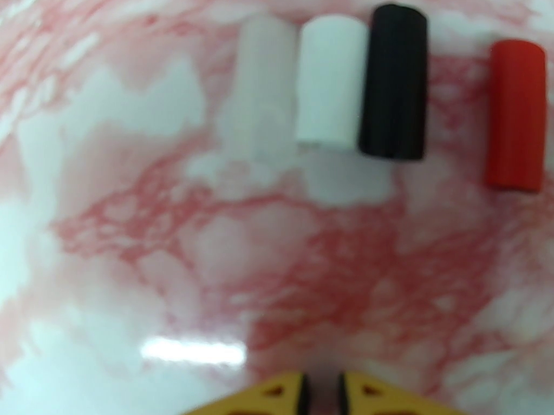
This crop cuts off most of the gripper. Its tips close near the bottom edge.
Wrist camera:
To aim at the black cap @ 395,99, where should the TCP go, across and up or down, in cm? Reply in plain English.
Move the gripper 1.3 cm to the right and 7.2 cm up.
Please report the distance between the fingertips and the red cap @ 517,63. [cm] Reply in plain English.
approx 9.8 cm
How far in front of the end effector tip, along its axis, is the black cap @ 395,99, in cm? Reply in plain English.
Still 2.1 cm.
